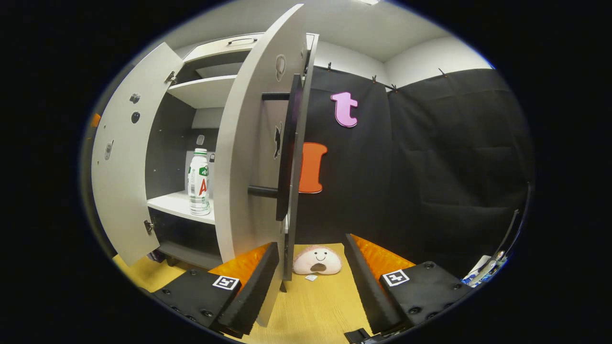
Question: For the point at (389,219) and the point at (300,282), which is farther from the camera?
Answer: The point at (389,219).

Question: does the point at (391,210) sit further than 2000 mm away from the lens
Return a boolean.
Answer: False

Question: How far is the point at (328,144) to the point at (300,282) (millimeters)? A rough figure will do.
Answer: Roughly 749 mm.

